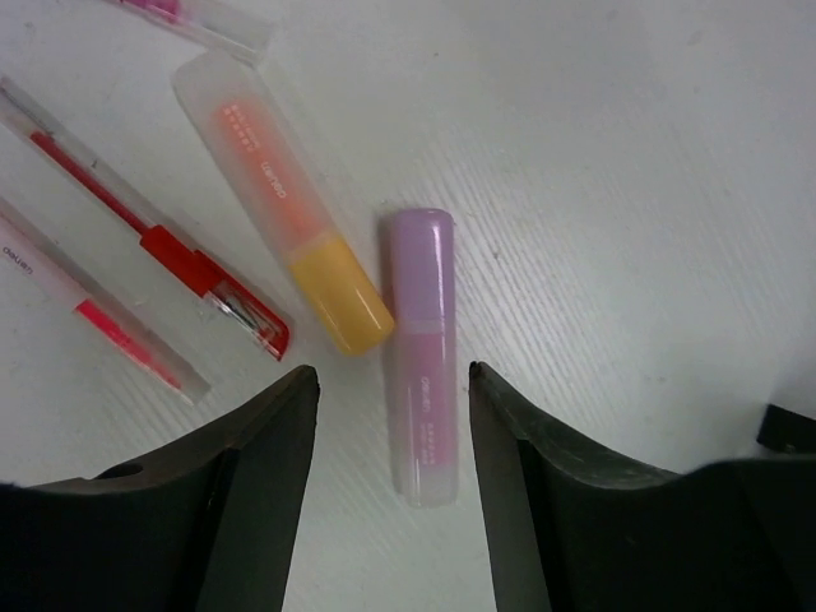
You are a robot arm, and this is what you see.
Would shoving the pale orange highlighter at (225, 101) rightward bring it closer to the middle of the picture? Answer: yes
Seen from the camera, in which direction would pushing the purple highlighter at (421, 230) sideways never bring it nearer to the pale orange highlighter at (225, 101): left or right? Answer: right
